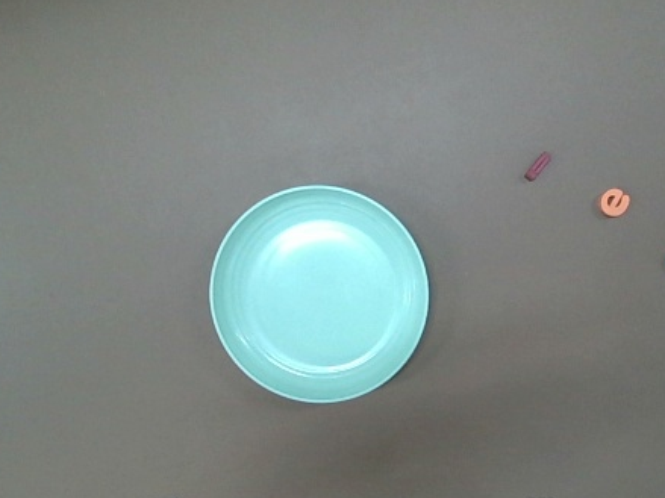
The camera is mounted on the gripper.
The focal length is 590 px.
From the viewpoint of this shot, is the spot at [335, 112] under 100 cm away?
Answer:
yes
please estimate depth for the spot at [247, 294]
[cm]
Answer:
55.3 cm
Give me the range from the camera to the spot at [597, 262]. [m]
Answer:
0.528 m
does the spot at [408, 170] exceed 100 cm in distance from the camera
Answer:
no
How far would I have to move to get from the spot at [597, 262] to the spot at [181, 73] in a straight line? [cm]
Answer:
42.2 cm
